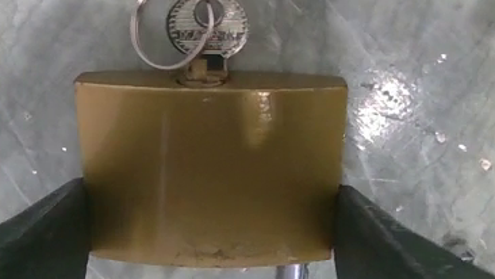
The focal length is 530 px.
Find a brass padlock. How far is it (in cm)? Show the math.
Location: (214, 164)
Endpoints: (78, 117), (344, 131)
Span in pixels = √((344 - 78)² + (131 - 117)²) = 266 px
Real span ≈ 6.8 cm
Depth = focal length × real span / span in pixels = 530 × 6.8 / 266 = 13.5 cm
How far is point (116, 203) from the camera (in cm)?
13.8
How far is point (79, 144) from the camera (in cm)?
14.8
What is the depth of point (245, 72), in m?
0.139
